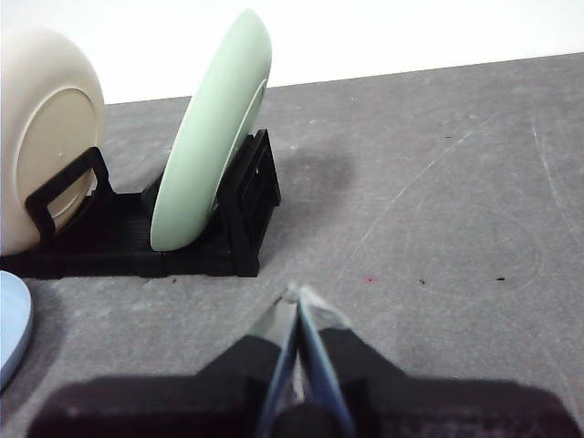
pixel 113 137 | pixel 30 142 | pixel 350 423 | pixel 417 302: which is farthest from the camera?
pixel 113 137

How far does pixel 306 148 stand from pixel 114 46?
482 millimetres

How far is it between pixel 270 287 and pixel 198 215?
0.266 ft

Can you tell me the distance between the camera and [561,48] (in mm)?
660

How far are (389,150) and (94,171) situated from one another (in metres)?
0.32

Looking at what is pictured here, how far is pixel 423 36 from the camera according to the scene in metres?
0.68

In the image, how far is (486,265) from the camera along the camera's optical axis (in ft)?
0.99

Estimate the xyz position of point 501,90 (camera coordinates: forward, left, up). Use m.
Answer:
(0.578, -0.282, 0.177)

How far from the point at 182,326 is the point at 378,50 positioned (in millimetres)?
587

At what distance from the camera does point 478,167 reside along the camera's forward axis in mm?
417

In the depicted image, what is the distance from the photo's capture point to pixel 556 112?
0.49m

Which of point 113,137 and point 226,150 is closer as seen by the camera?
point 226,150

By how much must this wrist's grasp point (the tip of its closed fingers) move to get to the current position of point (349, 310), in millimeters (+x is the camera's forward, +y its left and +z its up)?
(151, -35, -39)

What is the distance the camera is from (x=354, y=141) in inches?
20.22

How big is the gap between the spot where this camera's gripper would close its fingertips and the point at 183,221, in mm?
160

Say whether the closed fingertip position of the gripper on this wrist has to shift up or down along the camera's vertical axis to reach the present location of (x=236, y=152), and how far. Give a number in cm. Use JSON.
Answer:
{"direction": "up", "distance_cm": 7.4}

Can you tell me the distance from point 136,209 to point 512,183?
0.38 metres

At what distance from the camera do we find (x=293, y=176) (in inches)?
18.10

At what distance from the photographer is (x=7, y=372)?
0.26 metres

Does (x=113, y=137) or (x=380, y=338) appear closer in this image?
(x=380, y=338)

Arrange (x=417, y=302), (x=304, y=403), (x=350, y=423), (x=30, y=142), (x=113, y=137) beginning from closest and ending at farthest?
(x=350, y=423) → (x=304, y=403) → (x=417, y=302) → (x=30, y=142) → (x=113, y=137)

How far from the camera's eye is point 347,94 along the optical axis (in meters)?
0.66

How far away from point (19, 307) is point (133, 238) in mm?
111

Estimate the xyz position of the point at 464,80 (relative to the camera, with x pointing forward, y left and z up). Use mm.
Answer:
(637, -255, 211)

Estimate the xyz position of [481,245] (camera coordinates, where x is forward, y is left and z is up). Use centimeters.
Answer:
(32.0, -14.1, -2.1)

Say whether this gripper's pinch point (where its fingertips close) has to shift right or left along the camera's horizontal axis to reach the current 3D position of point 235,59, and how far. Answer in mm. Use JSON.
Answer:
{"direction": "left", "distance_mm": 38}

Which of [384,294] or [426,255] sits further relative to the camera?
[426,255]
